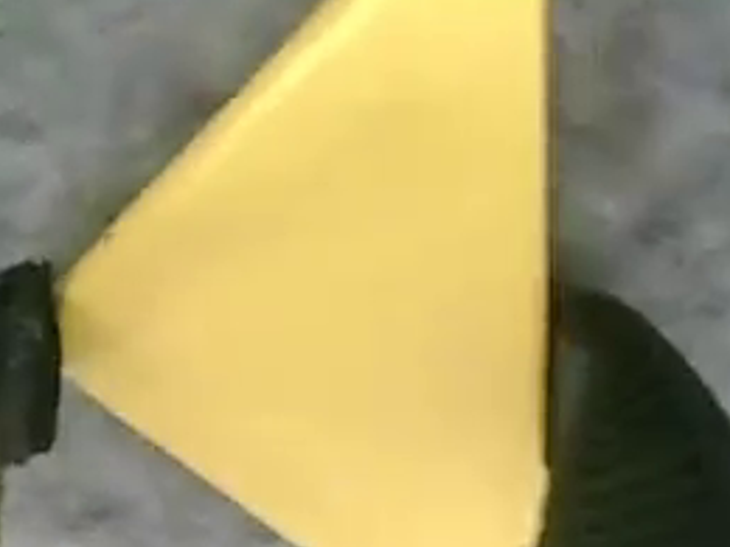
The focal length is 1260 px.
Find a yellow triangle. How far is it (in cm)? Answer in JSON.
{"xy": [310, 315], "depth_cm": 10.5}
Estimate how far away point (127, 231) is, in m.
0.106
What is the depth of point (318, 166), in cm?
9.9
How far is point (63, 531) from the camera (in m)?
0.130
